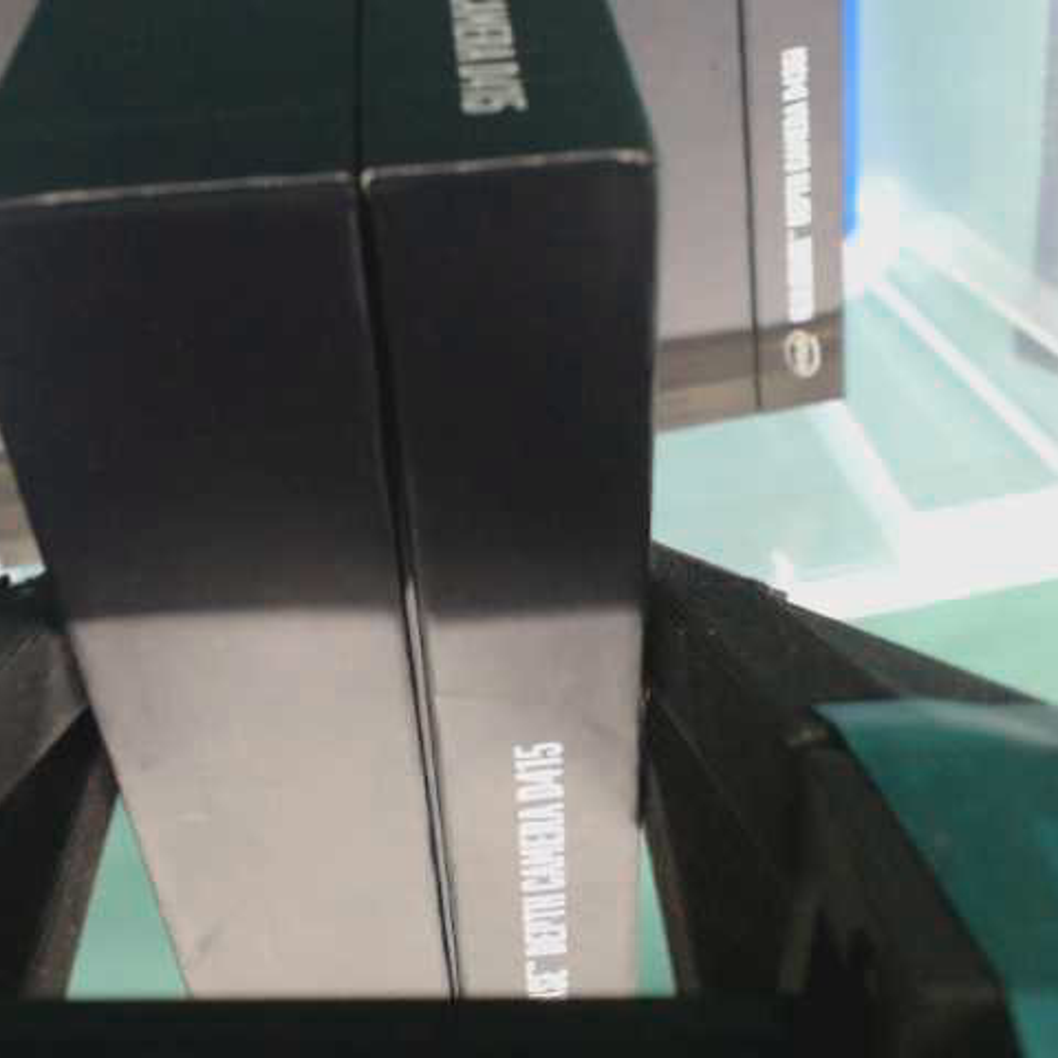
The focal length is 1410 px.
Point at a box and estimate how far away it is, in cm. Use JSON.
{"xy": [505, 137], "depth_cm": 10.1}
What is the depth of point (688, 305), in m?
0.315
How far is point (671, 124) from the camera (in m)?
0.294
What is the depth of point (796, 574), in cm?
30.6
